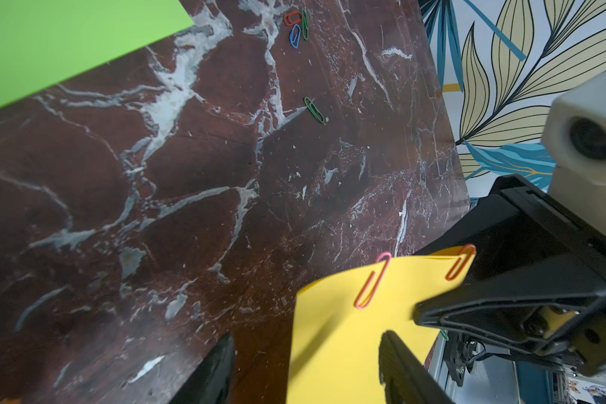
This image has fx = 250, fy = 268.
Question: At a constant speed, which of the red paperclip at 473,250 or the blue paperclip at 292,37 would the camera reach later if heading straight for it?
Answer: the blue paperclip

Question: If you number the objects in this photo along a horizontal line so that the green paperclip at 320,117 gets a larger number than the red paperclip at 473,250, do you start counting from the right or left?
Answer: right

Question: Turn this picture upside down. Is the green paperclip at 320,117 then on the right or left of the red paperclip at 473,250?
Answer: right

Question: Is the sign of range_to(the blue paperclip at 292,37) minus range_to(the red paperclip at 473,250) positive or negative?
Answer: positive

